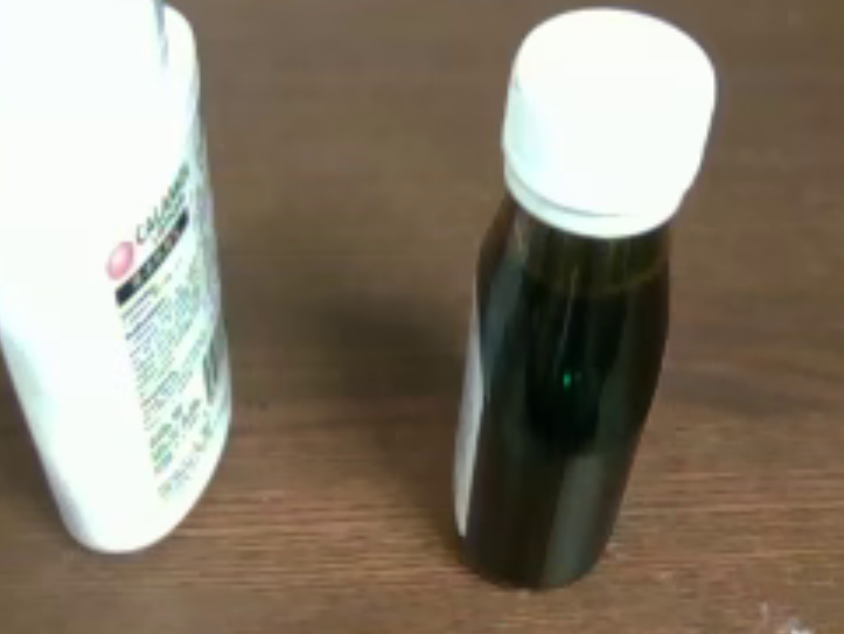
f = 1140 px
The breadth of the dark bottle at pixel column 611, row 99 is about 1.3 in.
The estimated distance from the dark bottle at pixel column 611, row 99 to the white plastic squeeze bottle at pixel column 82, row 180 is 3.1 in.
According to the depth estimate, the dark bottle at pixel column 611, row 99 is 6.4 in from the camera.
